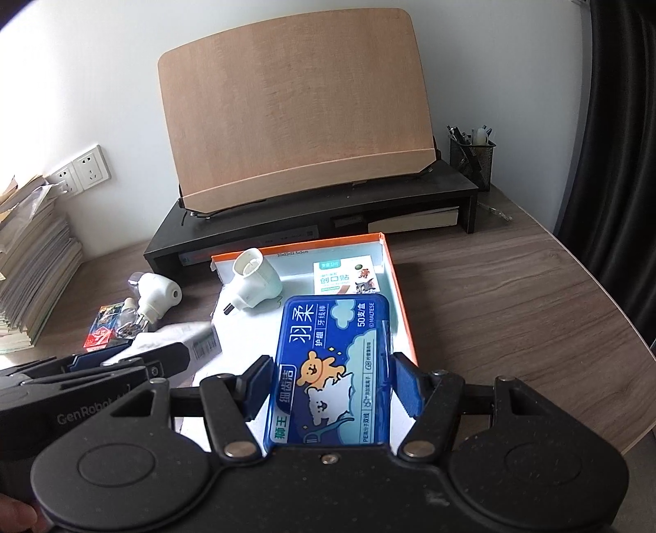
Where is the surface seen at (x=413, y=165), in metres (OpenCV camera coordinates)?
(0.120, -0.174, 0.402)

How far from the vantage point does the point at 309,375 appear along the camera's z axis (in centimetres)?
12.6

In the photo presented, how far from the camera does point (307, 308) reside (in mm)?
147

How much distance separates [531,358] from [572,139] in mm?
672

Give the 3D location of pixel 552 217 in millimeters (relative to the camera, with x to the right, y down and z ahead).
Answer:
(629, -198, 676)

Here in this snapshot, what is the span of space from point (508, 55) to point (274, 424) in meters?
0.716

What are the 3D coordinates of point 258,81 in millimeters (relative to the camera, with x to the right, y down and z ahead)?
(-98, -286, 347)

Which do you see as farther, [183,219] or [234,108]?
[183,219]

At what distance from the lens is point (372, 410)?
0.114 metres

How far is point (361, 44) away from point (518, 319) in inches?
16.39

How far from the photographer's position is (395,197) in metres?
0.380

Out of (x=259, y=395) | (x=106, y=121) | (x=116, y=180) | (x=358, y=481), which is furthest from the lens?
(x=116, y=180)

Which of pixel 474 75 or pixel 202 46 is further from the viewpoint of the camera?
pixel 474 75

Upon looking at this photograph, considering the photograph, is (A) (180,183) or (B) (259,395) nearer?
(B) (259,395)

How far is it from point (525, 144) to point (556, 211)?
0.254m

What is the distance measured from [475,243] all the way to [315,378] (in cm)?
36.7

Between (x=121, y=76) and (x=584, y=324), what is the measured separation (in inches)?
32.35

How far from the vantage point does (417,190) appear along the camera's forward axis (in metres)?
0.387

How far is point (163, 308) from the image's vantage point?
1.209ft

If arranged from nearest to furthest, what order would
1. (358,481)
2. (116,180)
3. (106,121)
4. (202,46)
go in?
(358,481)
(202,46)
(106,121)
(116,180)

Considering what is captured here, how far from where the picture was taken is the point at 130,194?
52.0cm

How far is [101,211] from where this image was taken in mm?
527

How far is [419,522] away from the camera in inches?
1.47
